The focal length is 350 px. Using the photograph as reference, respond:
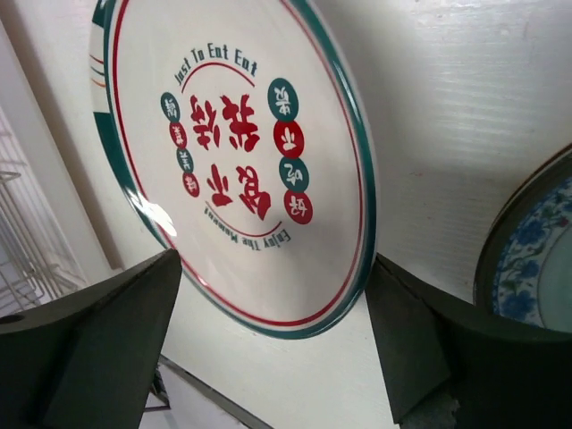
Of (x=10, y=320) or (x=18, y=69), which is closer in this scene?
(x=10, y=320)

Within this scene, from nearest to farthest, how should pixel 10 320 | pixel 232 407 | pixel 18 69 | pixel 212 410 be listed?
pixel 10 320
pixel 18 69
pixel 232 407
pixel 212 410

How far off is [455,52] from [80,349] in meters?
0.148

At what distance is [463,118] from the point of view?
0.437 feet

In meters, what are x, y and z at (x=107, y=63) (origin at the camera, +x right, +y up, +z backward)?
(-0.107, 0.094, -0.208)

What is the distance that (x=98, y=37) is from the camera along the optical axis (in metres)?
0.199

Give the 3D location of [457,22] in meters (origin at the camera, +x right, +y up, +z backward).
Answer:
(0.060, 0.069, -0.121)

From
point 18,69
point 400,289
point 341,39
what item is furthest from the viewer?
point 18,69

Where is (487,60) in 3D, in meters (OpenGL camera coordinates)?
(0.070, 0.055, -0.120)

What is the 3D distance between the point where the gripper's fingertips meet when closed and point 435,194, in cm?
7.7

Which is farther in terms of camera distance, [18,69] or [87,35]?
[18,69]

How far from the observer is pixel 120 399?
0.097m

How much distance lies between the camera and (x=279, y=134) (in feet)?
0.538

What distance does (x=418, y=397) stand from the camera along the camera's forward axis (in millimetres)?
89

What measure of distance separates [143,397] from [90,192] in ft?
0.992

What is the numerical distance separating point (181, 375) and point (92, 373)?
1.325 feet

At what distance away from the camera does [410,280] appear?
0.107m

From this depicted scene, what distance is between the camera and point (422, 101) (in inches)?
5.46

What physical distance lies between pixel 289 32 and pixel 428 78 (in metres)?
0.057

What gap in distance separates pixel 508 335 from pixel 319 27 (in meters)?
0.115

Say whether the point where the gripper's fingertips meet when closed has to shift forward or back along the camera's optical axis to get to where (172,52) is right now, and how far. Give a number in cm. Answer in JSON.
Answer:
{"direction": "forward", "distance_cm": 3.1}

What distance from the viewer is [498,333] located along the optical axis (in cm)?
6.4

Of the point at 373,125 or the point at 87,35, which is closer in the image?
the point at 373,125

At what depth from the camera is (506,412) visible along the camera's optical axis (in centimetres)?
5.9

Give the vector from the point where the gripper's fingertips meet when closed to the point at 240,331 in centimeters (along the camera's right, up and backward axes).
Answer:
(-3.3, -8.1, -15.7)

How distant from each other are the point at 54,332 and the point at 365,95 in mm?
138

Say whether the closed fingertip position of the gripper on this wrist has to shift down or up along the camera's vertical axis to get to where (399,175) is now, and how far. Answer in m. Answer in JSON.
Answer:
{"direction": "up", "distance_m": 0.037}
